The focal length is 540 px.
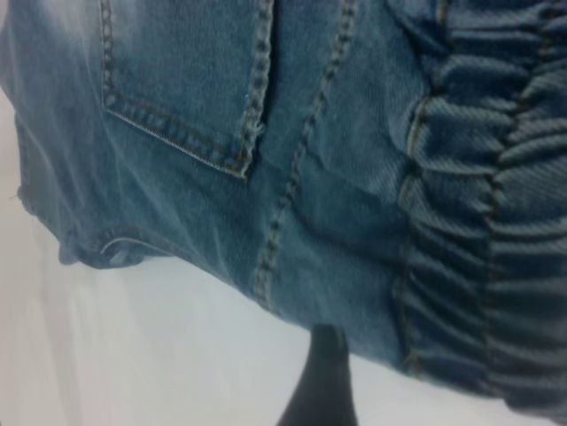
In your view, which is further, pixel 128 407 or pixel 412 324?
pixel 128 407

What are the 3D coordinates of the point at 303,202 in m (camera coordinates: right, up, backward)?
(0.008, 0.005, -0.178)

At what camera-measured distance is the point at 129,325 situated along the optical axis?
15.44 inches

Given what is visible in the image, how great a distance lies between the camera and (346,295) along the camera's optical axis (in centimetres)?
15.3

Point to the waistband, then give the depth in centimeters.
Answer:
[497,223], 11.5 centimeters

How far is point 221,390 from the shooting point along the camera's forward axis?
301mm

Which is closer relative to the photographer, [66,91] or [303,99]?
[303,99]

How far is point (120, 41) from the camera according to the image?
0.905 ft

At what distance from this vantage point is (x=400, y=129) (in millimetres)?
135

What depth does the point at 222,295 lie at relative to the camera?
0.935ft

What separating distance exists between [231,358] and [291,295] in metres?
0.121

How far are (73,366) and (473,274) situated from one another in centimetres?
47.6

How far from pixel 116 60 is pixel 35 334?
0.414m

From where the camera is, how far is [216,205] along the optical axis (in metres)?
0.232

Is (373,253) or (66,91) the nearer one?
(373,253)

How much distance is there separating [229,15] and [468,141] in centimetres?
12.8

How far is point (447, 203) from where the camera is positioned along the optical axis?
0.410 ft

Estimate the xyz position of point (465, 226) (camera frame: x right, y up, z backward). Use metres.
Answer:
(0.041, -0.002, -0.121)
